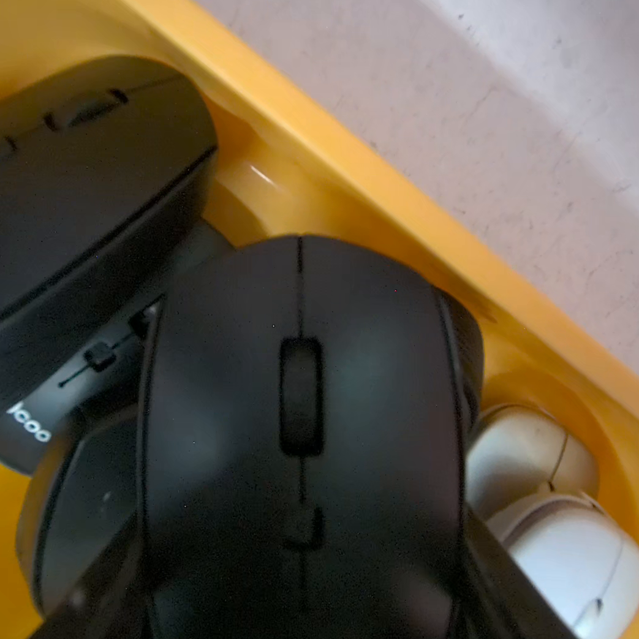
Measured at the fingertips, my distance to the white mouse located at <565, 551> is 7 cm.
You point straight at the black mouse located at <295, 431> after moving 0 cm left and 3 cm up.
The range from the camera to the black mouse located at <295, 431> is 7 cm.
